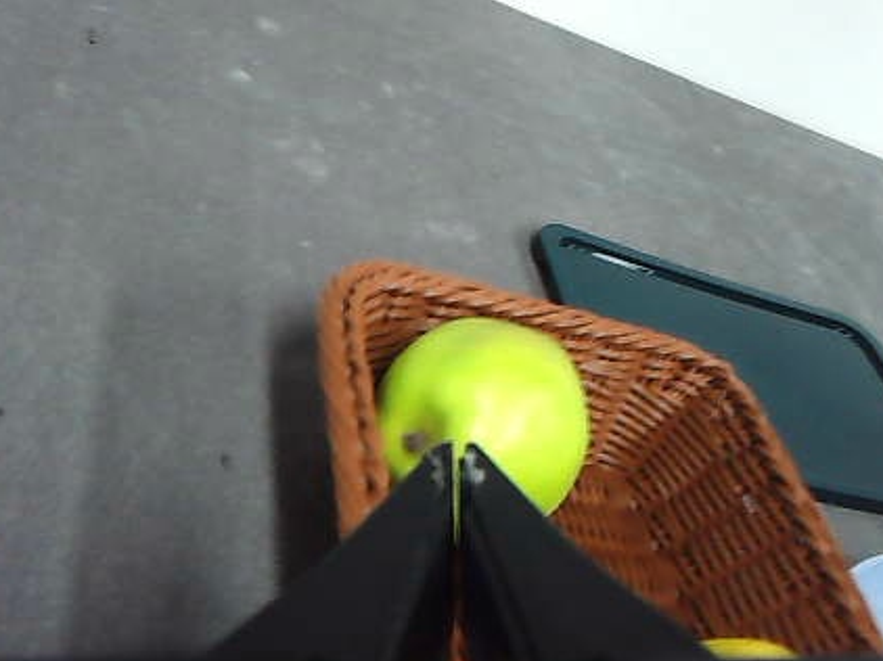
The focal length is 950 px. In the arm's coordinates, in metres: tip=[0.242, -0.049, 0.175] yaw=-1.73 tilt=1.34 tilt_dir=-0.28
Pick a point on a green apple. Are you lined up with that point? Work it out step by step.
Green apple: pixel (486, 381)
Where the gripper would land if lowered vertically: below the image
Offset right in the image ≈ 0.050 m
Offset up in the image ≈ 0.125 m
Image right, in the arm's axes = (cos(yaw), sin(yaw)) = (cos(-1.73), sin(-1.73)) = (-0.159, -0.987)
Image up, in the arm's axes = (-sin(yaw), cos(yaw)) = (0.987, -0.159)
Move = offset right * image right + offset up * image up = 0.050 * (-0.159, -0.987) + 0.125 * (0.987, -0.159) = (0.115, -0.069) m
New position = tip + move = (0.242, -0.049) + (0.115, -0.069) = (0.357, -0.118) m
Length of the move = sqrt(0.115^2 + (-0.069)^2) = 0.134 m
Lined up (within 0.02 m)? 0.134 >= 0.02, so no
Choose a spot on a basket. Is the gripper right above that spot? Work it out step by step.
Basket: pixel (689, 503)
Where the gripper would land if lowered vertically: below the image
Offset right in the image ≈ 0.172 m
Offset up in the image ≈ 0.169 m
Image right, in the arm's axes = (cos(yaw), sin(yaw)) = (cos(-1.73), sin(-1.73)) = (-0.159, -0.987)
Image up, in the arm's axes = (-sin(yaw), cos(yaw)) = (0.987, -0.159)
Move = offset right * image right + offset up * image up = 0.172 * (-0.159, -0.987) + 0.169 * (0.987, -0.159) = (0.139, -0.197) m
New position = tip + move = (0.242, -0.049) + (0.139, -0.197) = (0.381, -0.246) m
Length of the move = sqrt(0.139^2 + (-0.197)^2) = 0.241 m
Lined up (within 0.02 m)? 0.241 >= 0.02, so no
